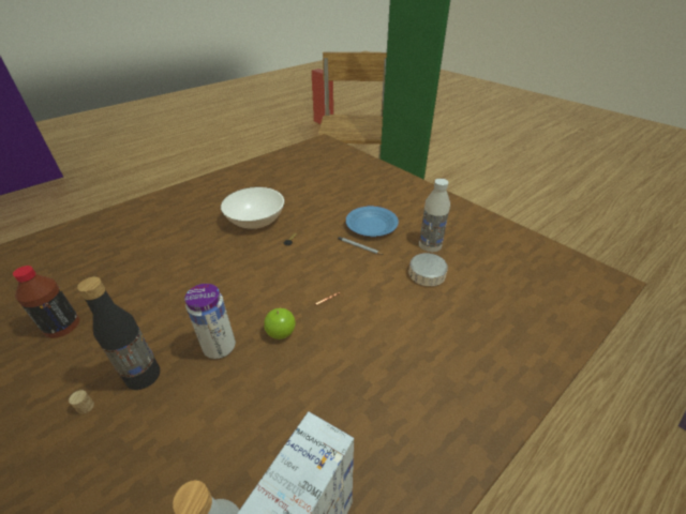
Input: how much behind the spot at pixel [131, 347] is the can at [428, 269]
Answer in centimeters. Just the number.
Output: 24.9
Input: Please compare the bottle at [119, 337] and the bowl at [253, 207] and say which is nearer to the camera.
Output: bottle
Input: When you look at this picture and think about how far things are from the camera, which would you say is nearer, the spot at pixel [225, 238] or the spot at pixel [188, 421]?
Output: spot at pixel [188, 421]
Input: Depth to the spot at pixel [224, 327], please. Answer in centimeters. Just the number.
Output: 69.4
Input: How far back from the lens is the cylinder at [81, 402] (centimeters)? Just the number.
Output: 63.4
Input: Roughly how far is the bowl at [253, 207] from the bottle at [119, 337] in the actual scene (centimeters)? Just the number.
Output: 59.1
